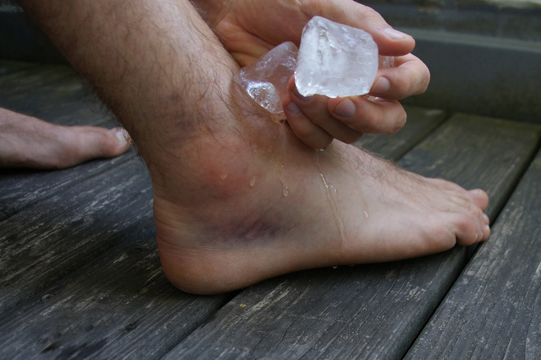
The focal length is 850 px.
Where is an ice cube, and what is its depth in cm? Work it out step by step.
Position in the image: (336, 60)
Edge pixels: (299, 53), (377, 68)
Size in pixels = √((377 - 299)² + (68 - 53)²) = 79 px
True size ≈ 5.5 cm
Depth = focal length · true size / size in pixels = 850 · 5.5 / 79 = 59.2 cm
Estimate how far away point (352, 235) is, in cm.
64.8
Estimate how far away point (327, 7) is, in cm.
63.3
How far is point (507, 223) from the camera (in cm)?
72.9
